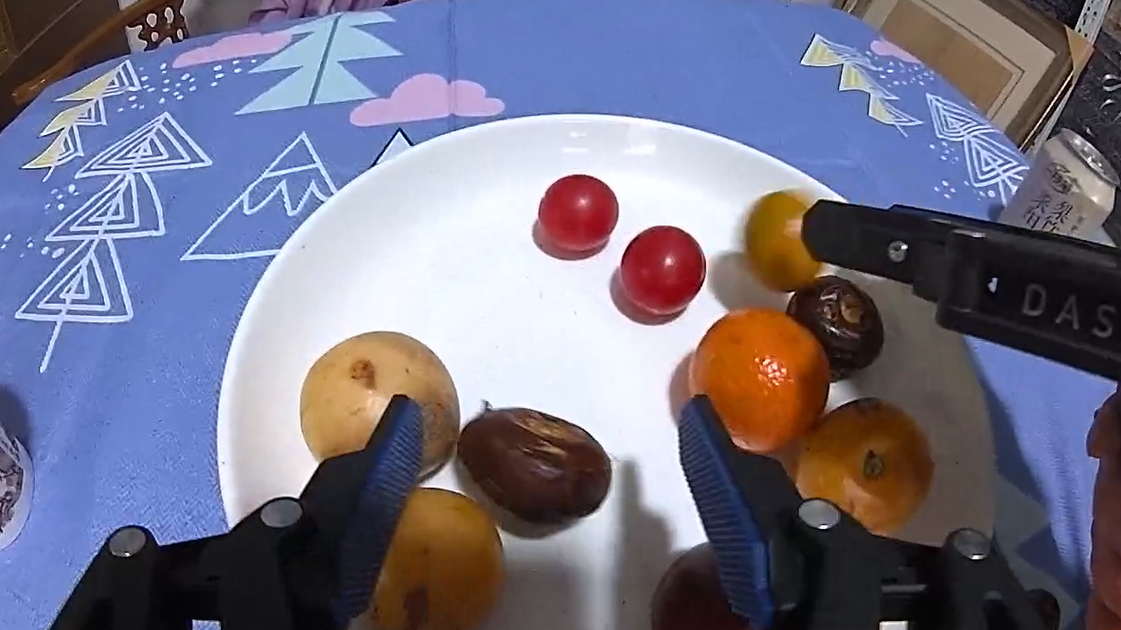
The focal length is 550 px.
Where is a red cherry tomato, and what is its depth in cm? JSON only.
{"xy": [664, 265], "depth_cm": 19.0}
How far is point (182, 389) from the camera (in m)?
0.169
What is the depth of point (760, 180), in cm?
23.3
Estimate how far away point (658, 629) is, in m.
0.109
